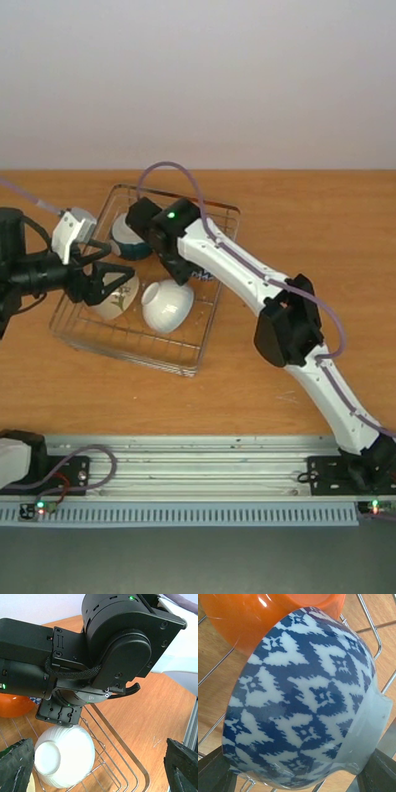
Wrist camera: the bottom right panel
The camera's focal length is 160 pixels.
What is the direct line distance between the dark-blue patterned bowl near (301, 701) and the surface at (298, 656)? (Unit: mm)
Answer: 17
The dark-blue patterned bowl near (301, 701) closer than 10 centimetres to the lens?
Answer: Yes.
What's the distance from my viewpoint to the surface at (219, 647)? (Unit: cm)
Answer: 14.8
